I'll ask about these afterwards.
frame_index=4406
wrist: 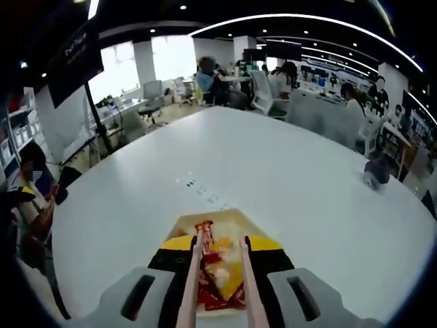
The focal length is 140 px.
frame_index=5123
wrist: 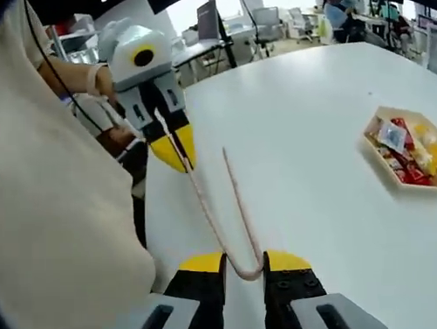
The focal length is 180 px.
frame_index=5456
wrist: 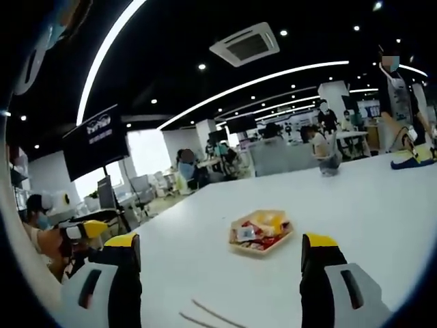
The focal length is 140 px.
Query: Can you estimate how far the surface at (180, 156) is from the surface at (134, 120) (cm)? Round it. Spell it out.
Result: Two hundred sixty-seven centimetres.
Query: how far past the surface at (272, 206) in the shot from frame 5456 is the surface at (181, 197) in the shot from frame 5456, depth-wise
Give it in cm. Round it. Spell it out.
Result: Three hundred forty-six centimetres.
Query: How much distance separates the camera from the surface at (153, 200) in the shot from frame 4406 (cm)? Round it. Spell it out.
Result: Thirty-five centimetres.
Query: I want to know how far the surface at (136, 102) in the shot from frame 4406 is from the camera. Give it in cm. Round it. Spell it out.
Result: One hundred seventy-five centimetres.
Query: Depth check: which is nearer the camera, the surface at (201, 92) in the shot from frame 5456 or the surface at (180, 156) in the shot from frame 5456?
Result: The surface at (180, 156) in the shot from frame 5456.
